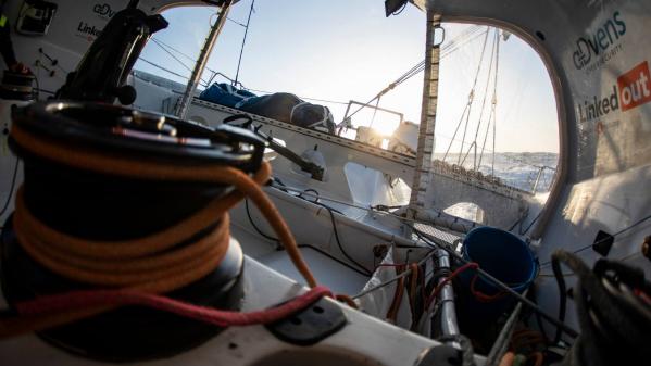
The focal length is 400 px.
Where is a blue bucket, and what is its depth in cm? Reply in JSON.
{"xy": [498, 265], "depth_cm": 128.2}
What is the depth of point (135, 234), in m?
0.427
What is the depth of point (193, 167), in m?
0.411
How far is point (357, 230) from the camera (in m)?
1.212
